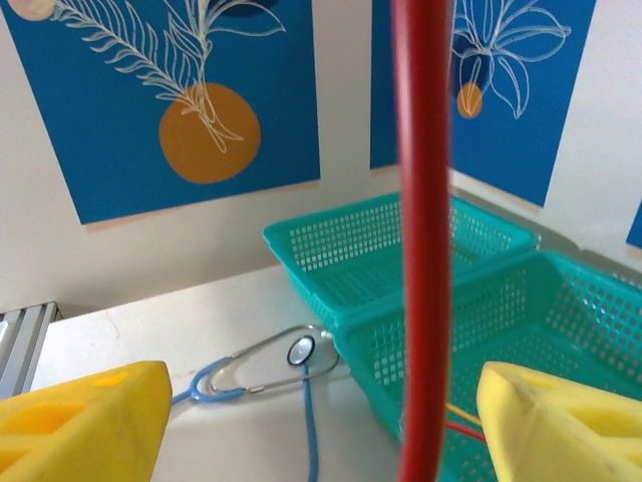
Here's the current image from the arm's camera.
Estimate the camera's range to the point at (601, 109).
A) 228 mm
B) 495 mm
B) 495 mm
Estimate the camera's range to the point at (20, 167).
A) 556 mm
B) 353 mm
A) 556 mm
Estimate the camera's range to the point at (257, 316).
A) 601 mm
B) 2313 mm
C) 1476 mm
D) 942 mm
A) 601 mm
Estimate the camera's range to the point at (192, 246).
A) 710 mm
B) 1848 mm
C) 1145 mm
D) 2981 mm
A) 710 mm
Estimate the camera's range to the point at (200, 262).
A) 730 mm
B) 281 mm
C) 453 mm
A) 730 mm
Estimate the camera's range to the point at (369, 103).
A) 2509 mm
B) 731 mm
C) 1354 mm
B) 731 mm
